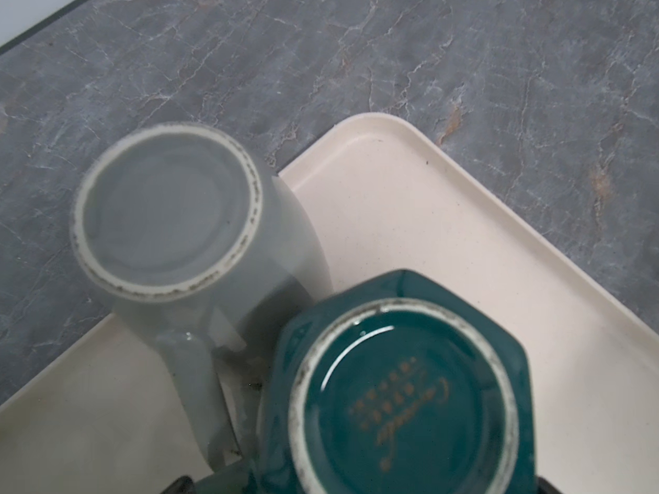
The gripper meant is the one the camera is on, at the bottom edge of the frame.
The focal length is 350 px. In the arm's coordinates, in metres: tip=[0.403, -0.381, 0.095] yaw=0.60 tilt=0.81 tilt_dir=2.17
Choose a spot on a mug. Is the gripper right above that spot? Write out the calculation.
Mug: pixel (195, 244)
Spot straight below the gripper: (361, 489)
Offset right in the image ≈ -0.045 m
Offset up in the image ≈ 0.059 m
Image right, in the arm's axes = (cos(yaw), sin(yaw)) = (cos(0.60), sin(0.60)) = (0.825, 0.565)
Image up, in the arm's axes = (-sin(yaw), cos(yaw)) = (-0.565, 0.825)
Move = offset right · image right + offset up · image up = -0.045 · (0.825, 0.565) + 0.059 · (-0.565, 0.825) = (-0.070, 0.023) m
Goal = tip + move = (0.403, -0.381) + (-0.070, 0.023) = (0.333, -0.358) m
Distance to move = √((-0.070)² + 0.023²) = 0.074 m
Lined up (within 0.02 m)? 0.074 ≥ 0.02, so no
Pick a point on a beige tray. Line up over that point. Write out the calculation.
Beige tray: pixel (80, 449)
Spot straight below the gripper: (361, 489)
Offset right in the image ≈ -0.142 m
Offset up in the image ≈ 0.005 m
Image right, in the arm's axes = (cos(yaw), sin(yaw)) = (cos(0.60), sin(0.60)) = (0.825, 0.565)
Image up, in the arm's axes = (-sin(yaw), cos(yaw)) = (-0.565, 0.825)
Move = offset right · image right + offset up · image up = -0.142 · (0.825, 0.565) + 0.005 · (-0.565, 0.825) = (-0.120, -0.076) m
Goal = tip + move = (0.403, -0.381) + (-0.120, -0.076) = (0.283, -0.457) m
Distance to move = √((-0.120)² + (-0.076)²) = 0.142 m
Lined up before the move (within 0.02 m)? 0.142 ≥ 0.02, so no
